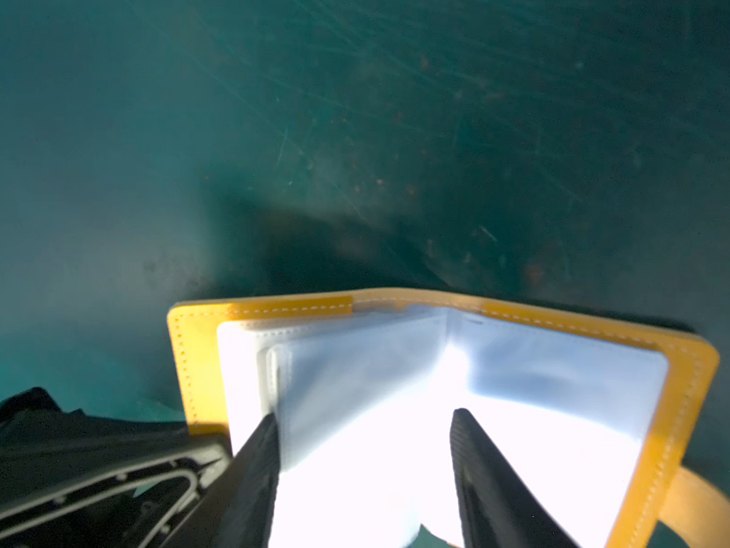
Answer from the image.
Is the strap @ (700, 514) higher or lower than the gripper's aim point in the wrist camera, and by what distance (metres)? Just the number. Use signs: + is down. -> 0.025
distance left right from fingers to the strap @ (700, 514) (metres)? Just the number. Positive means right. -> 0.108
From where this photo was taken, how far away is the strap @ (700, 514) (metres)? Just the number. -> 0.096
